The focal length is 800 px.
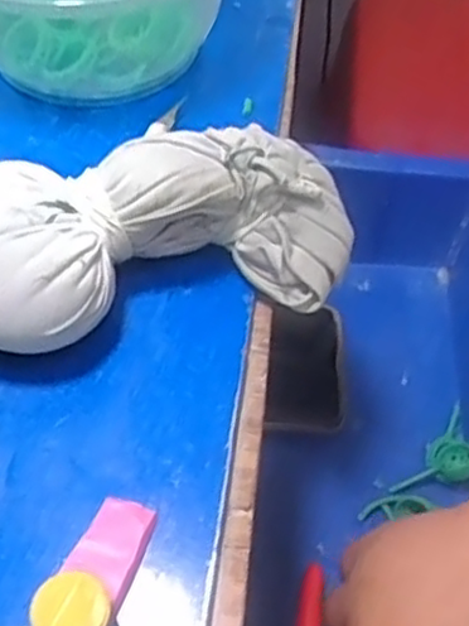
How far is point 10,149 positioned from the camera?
32.1 centimetres

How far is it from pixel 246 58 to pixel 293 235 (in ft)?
0.373

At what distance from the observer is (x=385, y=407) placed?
41.4 cm

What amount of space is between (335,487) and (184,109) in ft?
0.622

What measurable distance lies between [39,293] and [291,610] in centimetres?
19.5

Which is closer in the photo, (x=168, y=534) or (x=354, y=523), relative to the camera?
(x=168, y=534)

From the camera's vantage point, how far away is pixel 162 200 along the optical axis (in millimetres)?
249

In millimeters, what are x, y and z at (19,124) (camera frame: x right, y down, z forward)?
(-86, -74, 331)

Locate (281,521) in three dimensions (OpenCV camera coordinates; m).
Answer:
(0.023, 0.099, 0.371)

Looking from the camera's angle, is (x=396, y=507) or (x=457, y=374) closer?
(x=396, y=507)

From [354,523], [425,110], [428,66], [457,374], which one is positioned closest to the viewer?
[354,523]

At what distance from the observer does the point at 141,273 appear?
280 mm

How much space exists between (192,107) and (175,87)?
0.015 m

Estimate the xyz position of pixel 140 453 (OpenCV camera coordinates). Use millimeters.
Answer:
(-29, 43, 243)

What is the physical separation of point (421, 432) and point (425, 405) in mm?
16

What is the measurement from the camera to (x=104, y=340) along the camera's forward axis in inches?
10.48

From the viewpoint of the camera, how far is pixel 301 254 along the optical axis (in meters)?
0.274

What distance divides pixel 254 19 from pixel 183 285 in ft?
0.502

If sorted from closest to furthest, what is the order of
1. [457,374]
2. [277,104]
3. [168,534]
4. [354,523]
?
[168,534] → [277,104] → [354,523] → [457,374]

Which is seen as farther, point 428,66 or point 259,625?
point 428,66

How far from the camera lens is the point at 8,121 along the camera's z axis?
0.331m

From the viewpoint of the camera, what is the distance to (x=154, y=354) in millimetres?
264

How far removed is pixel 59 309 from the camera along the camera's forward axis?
237 millimetres
